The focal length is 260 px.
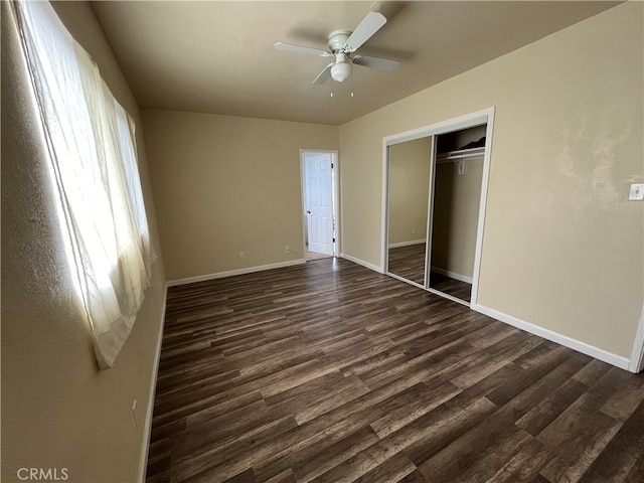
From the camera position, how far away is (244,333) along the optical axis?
8.54 ft

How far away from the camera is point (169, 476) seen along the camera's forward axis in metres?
1.32

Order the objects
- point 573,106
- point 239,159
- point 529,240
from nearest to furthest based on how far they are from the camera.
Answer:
point 573,106, point 529,240, point 239,159

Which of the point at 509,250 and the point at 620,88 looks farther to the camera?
the point at 509,250

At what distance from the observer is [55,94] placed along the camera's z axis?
836mm

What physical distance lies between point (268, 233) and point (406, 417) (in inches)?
140

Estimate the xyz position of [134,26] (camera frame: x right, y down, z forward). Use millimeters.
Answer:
(-1299, -1487, 1784)

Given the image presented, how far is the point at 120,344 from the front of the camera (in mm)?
1071

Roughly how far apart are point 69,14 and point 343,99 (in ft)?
8.87

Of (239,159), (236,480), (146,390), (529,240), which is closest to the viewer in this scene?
(236,480)

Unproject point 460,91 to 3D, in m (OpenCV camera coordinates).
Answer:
(1.48, -1.61, 2.76)

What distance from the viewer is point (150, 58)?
7.30ft

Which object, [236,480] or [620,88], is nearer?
[236,480]

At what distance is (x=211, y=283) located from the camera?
4.07m

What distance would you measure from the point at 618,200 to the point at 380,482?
245 cm

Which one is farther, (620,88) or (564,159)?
(564,159)

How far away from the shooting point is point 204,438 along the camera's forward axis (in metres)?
1.52

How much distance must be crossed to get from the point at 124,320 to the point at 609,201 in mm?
3170

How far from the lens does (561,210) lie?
2156 mm

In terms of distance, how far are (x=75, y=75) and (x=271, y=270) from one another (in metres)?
3.79

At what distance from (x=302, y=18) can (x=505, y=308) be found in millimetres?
3126

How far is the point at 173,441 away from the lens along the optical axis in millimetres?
1508

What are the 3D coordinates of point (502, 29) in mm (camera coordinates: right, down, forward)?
(1383, -1622, 1974)
